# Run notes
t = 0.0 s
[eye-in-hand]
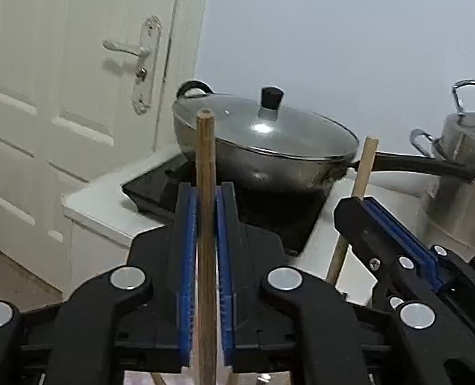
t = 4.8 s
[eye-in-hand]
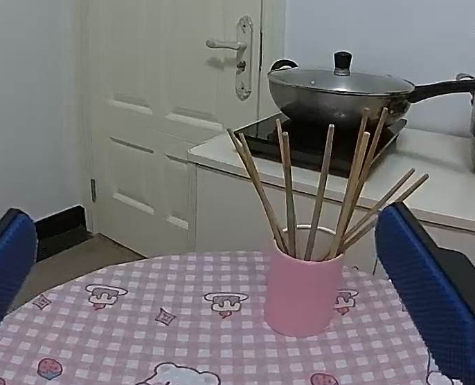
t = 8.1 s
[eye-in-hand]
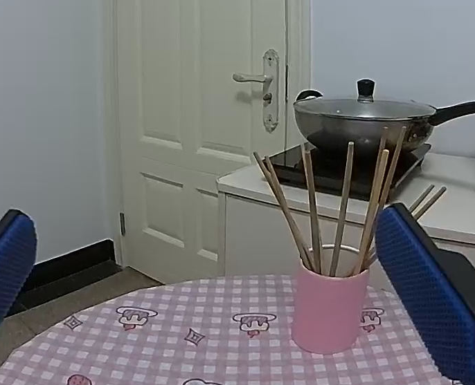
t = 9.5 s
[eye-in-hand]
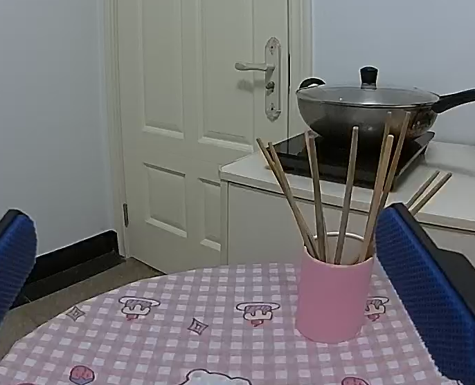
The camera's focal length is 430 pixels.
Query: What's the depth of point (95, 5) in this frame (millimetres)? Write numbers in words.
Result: One thousand six hundred forty-six millimetres
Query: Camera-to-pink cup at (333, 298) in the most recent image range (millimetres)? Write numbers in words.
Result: Four hundred forty-five millimetres
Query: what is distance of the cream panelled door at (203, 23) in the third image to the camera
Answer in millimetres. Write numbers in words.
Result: One thousand three hundred ninety-two millimetres
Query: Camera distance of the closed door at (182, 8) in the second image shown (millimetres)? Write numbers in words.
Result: One thousand three hundred twenty-three millimetres
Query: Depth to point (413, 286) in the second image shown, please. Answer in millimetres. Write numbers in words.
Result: One hundred millimetres
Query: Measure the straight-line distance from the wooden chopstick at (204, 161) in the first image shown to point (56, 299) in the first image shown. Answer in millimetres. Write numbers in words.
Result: One thousand five hundred twenty millimetres
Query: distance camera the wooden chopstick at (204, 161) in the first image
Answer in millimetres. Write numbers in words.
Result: One hundred thirty-one millimetres
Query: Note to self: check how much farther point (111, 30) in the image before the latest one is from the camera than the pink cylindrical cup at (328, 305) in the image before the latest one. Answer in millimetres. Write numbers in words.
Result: One thousand two hundred twenty-five millimetres
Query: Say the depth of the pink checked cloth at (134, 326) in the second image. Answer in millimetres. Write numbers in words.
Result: Four hundred seventy-three millimetres
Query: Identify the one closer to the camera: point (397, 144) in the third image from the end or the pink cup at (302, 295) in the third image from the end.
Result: The pink cup at (302, 295) in the third image from the end
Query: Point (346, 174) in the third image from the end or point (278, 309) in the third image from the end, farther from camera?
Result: Point (346, 174) in the third image from the end
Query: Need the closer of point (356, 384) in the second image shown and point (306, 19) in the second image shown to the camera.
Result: Point (356, 384) in the second image shown
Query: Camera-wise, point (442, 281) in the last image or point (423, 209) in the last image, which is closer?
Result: Point (442, 281) in the last image
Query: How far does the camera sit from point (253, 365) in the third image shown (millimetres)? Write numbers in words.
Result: Four hundred fifty-seven millimetres
